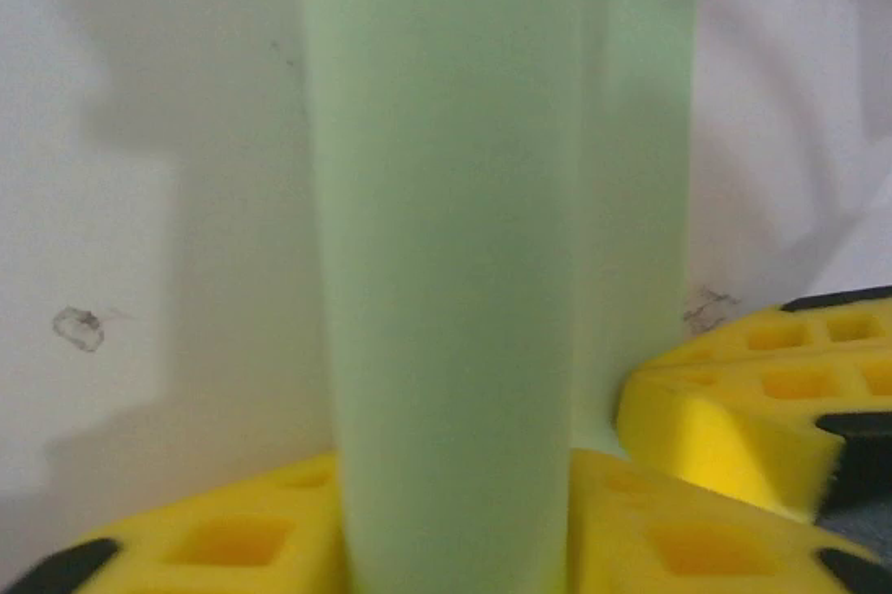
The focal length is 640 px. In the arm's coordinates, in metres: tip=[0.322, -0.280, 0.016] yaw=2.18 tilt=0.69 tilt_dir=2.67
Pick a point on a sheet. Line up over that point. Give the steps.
Sheet: at (463, 186)
Where the gripper would land: (466, 480)
Gap right in the image: about -0.017 m
Gap up in the image: about 0.045 m
Image right, in the arm's axes = (cos(yaw), sin(yaw)) = (cos(2.18), sin(2.18)) = (-0.572, 0.820)
Image up, in the arm's axes = (-sin(yaw), cos(yaw)) = (-0.820, -0.572)
Move = gap right * image right + gap up * image up = -0.017 * (-0.572, 0.820) + 0.045 * (-0.820, -0.572) = (-0.027, -0.040) m
Target = tip + move = (0.322, -0.280) + (-0.027, -0.040) = (0.295, -0.320) m
Distance to move = sqrt((-0.027)^2 + (-0.040)^2) = 0.048 m
Lined up already (within 0.02 m)? 0.048 >= 0.02, so no
